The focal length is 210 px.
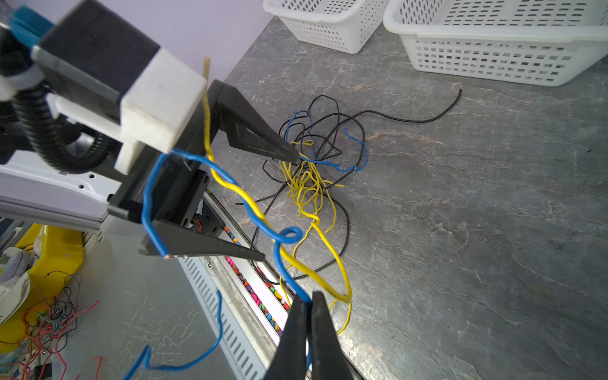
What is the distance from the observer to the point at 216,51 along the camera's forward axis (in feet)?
2.112

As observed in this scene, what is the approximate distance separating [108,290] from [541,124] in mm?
853

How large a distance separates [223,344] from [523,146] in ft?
1.648

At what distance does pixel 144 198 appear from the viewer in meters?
0.140

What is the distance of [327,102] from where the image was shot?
0.434 m

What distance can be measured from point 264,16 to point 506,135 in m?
0.735

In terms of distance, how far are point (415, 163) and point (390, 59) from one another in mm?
214

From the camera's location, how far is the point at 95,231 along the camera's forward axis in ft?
1.993

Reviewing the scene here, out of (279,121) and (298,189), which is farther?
(279,121)

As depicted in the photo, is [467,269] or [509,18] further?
[509,18]

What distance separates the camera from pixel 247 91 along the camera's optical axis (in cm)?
56.3

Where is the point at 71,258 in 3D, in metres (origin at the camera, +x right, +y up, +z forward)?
(-0.622, -0.186, 0.561)

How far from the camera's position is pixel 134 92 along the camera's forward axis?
0.079 m

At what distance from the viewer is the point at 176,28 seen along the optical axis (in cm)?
55.2

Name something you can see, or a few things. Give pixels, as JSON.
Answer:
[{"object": "yellow cable", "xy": [207, 124]}, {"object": "blue cable", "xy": [144, 211]}]

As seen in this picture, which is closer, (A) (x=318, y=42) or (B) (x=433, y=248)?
(B) (x=433, y=248)

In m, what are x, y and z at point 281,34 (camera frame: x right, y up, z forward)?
(-0.073, 0.386, 0.594)

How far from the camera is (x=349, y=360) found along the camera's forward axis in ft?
0.870
